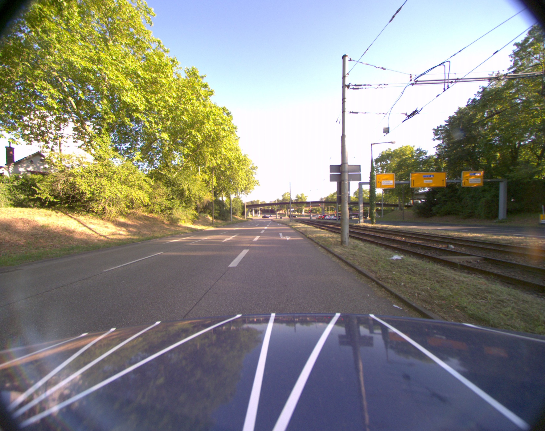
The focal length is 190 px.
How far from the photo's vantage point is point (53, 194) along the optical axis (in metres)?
14.8

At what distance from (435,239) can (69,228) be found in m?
23.4

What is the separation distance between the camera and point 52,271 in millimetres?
6585

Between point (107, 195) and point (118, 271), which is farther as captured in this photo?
point (107, 195)

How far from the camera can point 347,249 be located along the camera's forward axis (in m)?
7.87

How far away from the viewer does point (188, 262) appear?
23.7 ft

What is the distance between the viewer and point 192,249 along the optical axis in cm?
1008

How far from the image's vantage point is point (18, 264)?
7041 mm

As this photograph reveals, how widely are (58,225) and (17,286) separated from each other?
1007 cm

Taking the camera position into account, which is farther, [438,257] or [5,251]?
[5,251]

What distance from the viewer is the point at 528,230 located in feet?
56.8

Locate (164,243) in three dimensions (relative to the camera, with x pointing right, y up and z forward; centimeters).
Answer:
(-744, -177, 1308)

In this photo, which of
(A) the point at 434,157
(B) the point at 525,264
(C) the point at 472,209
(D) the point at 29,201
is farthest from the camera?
(A) the point at 434,157

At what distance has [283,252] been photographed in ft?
28.2

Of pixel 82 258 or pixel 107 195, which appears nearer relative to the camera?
pixel 82 258

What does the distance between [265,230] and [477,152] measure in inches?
1435

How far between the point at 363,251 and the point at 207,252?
22.9 ft

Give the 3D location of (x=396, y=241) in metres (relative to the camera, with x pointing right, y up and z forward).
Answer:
(7.34, -1.40, 11.43)

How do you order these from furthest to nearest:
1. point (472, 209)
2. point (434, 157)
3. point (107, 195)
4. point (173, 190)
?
point (434, 157), point (472, 209), point (173, 190), point (107, 195)

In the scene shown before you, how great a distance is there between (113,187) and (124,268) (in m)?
10.8

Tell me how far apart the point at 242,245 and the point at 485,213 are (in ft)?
121

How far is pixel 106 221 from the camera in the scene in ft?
51.7

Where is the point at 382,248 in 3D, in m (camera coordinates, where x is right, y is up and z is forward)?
(5.08, -1.42, 8.94)
